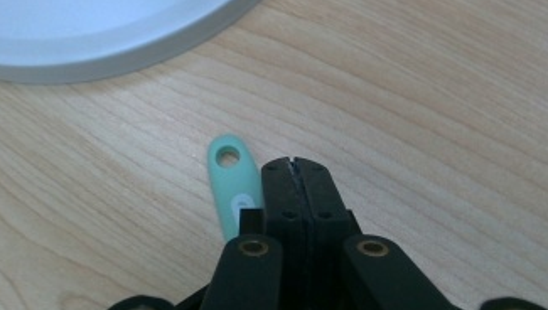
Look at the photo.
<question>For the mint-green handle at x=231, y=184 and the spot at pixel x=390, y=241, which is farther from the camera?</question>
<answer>The farther one is the mint-green handle at x=231, y=184.</answer>
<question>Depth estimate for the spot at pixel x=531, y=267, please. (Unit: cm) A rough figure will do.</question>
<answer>I'd estimate 11 centimeters.</answer>
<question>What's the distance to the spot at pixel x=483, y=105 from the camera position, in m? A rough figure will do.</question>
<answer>Looks like 0.13 meters.</answer>
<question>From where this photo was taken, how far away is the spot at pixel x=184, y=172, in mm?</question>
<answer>Looks like 125 millimeters.</answer>
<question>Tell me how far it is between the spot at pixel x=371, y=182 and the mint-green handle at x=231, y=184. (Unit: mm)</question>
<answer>That's roughly 46 millimeters.</answer>
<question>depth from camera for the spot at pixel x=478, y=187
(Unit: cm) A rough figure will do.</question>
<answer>Roughly 12 centimeters from the viewpoint.</answer>
